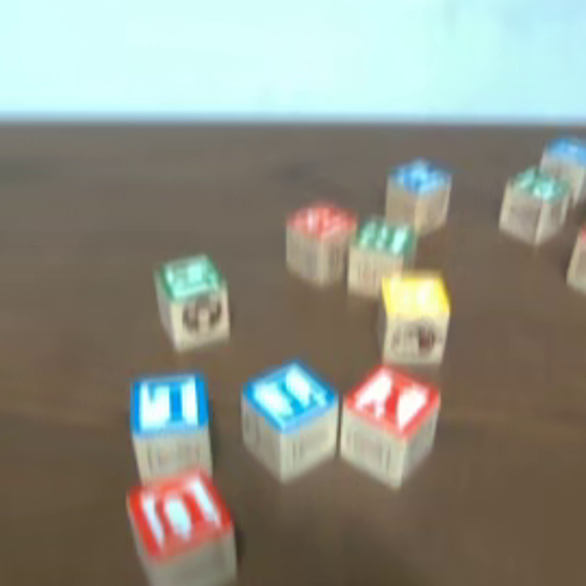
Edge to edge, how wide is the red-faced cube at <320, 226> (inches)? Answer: The estimated width of the red-faced cube at <320, 226> is 1.3 inches.
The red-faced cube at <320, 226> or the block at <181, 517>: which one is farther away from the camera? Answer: Checking the red-faced cube at <320, 226> against the block at <181, 517>, the farther from the camera turns out to be the red-faced cube.
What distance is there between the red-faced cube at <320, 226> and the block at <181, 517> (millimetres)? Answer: A straight line from the red-faced cube at <320, 226> to the block at <181, 517> would be 202 millimetres long.
